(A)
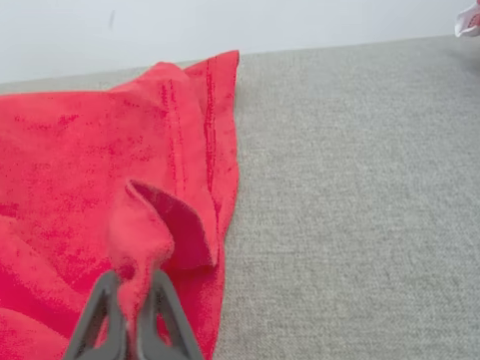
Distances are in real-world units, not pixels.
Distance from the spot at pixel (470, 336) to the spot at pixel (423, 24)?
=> 466 mm
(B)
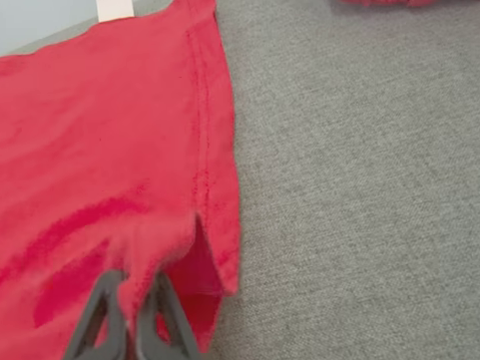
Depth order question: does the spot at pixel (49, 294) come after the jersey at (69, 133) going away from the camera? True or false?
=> false
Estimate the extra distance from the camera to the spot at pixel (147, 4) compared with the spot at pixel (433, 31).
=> 117 mm
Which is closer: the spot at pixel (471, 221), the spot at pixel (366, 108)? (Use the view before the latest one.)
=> the spot at pixel (471, 221)
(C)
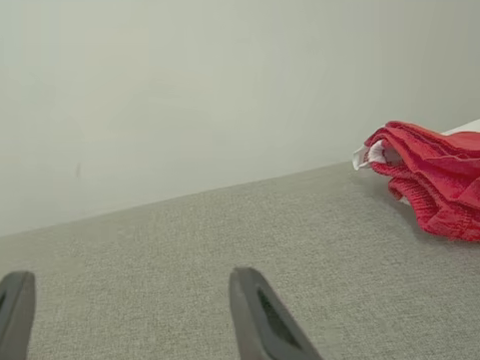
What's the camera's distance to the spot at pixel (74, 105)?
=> 580 mm
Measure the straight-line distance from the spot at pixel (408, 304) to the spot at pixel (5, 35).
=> 502 mm
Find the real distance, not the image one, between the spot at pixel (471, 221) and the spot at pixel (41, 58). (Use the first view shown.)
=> 504 mm
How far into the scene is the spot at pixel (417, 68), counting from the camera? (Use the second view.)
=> 249 mm
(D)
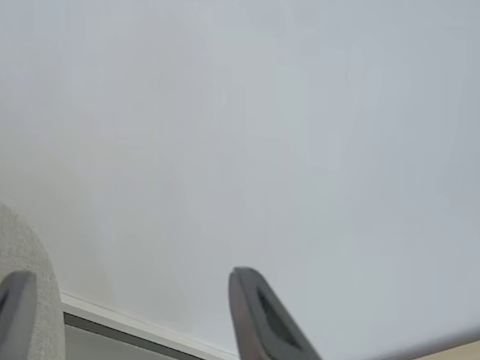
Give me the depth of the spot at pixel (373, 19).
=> 385 mm
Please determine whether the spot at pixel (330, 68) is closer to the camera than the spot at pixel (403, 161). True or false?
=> true
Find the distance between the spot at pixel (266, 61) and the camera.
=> 390 mm
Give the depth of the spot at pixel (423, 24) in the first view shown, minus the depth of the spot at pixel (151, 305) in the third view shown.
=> 282 mm
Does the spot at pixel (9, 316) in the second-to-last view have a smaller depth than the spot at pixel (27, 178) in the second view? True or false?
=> true
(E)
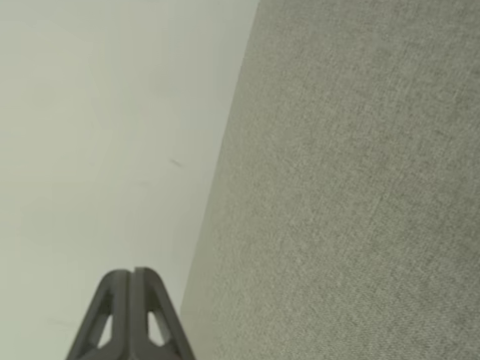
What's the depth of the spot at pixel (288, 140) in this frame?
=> 312 mm
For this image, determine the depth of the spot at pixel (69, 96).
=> 559 mm
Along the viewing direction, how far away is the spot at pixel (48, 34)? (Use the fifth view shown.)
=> 536 mm
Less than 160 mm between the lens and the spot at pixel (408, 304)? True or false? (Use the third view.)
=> false
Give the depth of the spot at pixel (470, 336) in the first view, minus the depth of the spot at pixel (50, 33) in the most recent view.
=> -372 mm
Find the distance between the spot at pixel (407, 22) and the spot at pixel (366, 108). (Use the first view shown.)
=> 313 mm
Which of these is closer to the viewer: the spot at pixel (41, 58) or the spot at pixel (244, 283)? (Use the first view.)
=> the spot at pixel (244, 283)
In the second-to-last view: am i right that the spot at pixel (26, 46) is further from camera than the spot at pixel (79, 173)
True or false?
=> false
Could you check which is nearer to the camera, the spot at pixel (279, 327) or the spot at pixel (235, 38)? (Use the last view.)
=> the spot at pixel (279, 327)
